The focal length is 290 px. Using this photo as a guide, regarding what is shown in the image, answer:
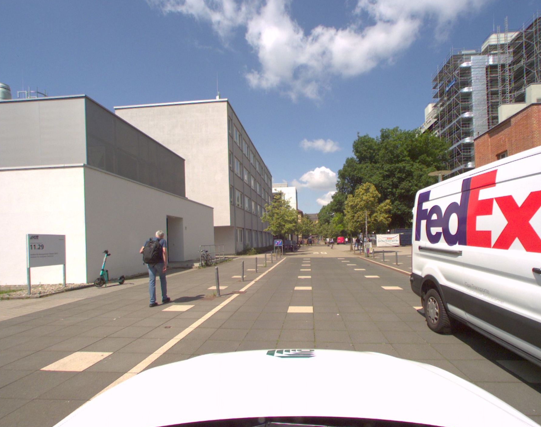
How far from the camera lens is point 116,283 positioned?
34.5 feet

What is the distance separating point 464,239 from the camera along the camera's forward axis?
373 centimetres

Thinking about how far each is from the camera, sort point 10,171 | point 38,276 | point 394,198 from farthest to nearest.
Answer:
point 394,198 > point 10,171 > point 38,276

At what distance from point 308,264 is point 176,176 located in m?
11.9

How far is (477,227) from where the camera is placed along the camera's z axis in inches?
137

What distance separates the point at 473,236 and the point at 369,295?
183 inches

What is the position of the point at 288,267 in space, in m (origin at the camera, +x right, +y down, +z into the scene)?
(1.09, 3.12, 16.73)

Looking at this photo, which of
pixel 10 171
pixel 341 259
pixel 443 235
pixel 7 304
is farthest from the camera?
pixel 341 259

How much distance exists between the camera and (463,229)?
3.77 meters

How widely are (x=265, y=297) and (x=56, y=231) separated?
868 cm

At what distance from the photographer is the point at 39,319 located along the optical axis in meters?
6.11

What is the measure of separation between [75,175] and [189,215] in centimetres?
960

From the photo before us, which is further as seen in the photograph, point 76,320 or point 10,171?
point 10,171

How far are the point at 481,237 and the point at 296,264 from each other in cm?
1590

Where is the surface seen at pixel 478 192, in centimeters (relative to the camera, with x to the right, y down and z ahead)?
(261, -26, 356)

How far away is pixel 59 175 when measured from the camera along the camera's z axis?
11.5 meters

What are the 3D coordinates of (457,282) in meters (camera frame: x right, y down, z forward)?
(2.60, 0.94, 3.84)

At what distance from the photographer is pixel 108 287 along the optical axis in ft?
34.0

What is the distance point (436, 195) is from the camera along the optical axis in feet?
15.4

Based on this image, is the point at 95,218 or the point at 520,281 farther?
the point at 95,218

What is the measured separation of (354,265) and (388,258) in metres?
5.62

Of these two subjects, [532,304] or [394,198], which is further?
[394,198]

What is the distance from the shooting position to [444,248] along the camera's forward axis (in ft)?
13.9
